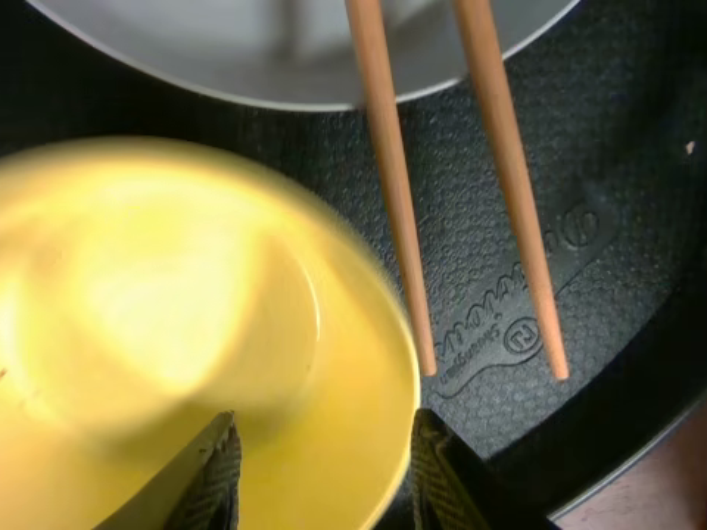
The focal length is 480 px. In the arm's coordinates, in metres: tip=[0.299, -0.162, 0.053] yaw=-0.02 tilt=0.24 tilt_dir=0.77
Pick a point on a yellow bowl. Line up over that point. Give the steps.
Yellow bowl: at (122, 339)
Where the gripper would land: (297, 325)
Error right in the picture ≈ -0.052 m
Error up in the picture ≈ -0.003 m
Picture right, in the arm's axes = (cos(yaw), sin(yaw)) = (cos(-0.02), sin(-0.02)) = (1.000, -0.020)
Picture up, in the arm's axes = (-sin(yaw), cos(yaw)) = (0.020, 1.000)
Move = error right × picture right + error up × picture up = -0.052 × (1.000, -0.020) + (-0.003) × (0.020, 1.000) = (-0.052, -0.002) m
New position = tip + move = (0.299, -0.162) + (-0.052, -0.002) = (0.247, -0.164) m
Length of the move = √((-0.052)² + (-0.002)²) = 0.052 m
Lined up before the move (within 0.02 m)? 0.052 ≥ 0.02, so no
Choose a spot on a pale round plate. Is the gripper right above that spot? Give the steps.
Pale round plate: at (226, 43)
Where the gripper would land: (297, 325)
Error right in the picture ≈ -0.018 m
Error up in the picture ≈ 0.079 m
Picture right, in the arm's axes = (cos(yaw), sin(yaw)) = (cos(-0.02), sin(-0.02)) = (1.000, -0.020)
Picture up, in the arm's axes = (-sin(yaw), cos(yaw)) = (0.020, 1.000)
Move = error right × picture right + error up × picture up = -0.018 × (1.000, -0.020) + 0.079 × (0.020, 1.000) = (-0.016, 0.079) m
New position = tip + move = (0.299, -0.162) + (-0.016, 0.079) = (0.283, -0.083) m
Length of the move = √((-0.016)² + 0.079²) = 0.081 m
Lined up (within 0.02 m)? 0.081 ≥ 0.02, so no
